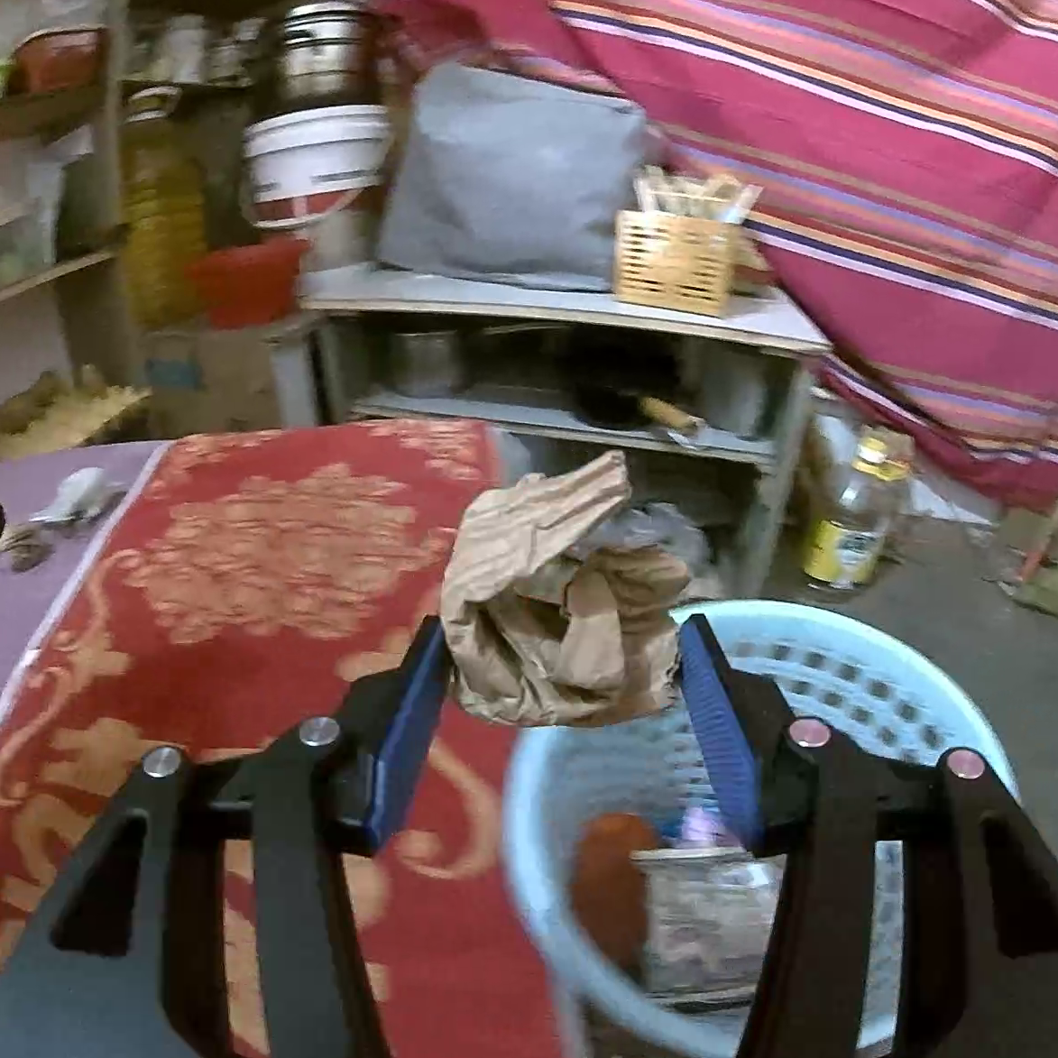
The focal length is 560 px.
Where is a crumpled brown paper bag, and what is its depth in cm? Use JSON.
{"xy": [559, 610], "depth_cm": 10.5}
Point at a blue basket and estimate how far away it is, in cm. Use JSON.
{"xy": [874, 683], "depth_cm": 27.9}
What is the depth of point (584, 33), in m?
0.81
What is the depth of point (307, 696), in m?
0.26
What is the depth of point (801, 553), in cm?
106.0
